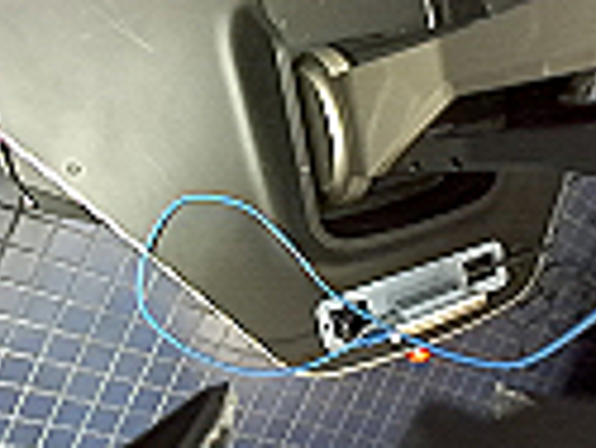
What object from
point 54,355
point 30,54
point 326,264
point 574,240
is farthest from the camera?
point 574,240

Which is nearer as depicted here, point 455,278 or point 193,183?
point 193,183

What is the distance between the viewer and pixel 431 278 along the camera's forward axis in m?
0.437

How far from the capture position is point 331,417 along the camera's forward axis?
87.4cm

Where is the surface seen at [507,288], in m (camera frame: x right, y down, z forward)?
(0.231, 0.071, 0.472)

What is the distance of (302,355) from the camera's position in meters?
0.404

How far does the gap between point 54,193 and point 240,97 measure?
0.169m

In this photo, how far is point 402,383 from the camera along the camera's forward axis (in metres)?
0.911

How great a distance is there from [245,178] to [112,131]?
11.2 cm

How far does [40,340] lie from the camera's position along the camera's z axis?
63.5 centimetres

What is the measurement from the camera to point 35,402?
651mm

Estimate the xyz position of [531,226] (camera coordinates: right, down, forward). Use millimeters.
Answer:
(257, 3, 474)

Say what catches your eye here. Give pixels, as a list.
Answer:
- looping blue cable (150, 254)

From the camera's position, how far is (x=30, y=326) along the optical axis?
627 mm

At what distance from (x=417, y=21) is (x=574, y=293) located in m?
0.881

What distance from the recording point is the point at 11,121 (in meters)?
0.312

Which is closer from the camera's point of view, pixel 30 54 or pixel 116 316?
pixel 30 54

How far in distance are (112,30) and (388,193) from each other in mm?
287
